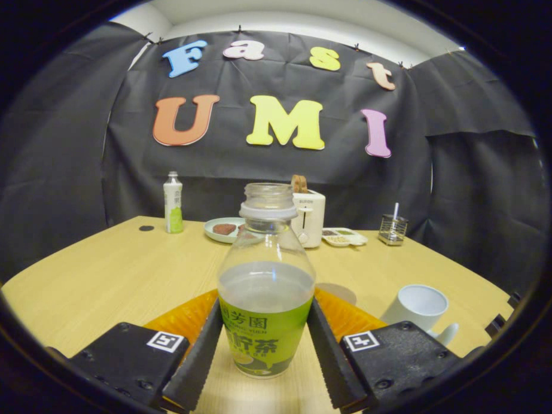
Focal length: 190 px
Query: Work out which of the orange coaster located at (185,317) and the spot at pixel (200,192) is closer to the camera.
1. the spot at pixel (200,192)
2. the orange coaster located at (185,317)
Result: 2. the orange coaster located at (185,317)
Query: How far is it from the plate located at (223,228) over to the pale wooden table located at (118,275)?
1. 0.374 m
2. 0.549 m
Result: 1. 0.374 m
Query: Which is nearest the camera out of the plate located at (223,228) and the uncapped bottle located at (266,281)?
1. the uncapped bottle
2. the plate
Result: 1. the uncapped bottle
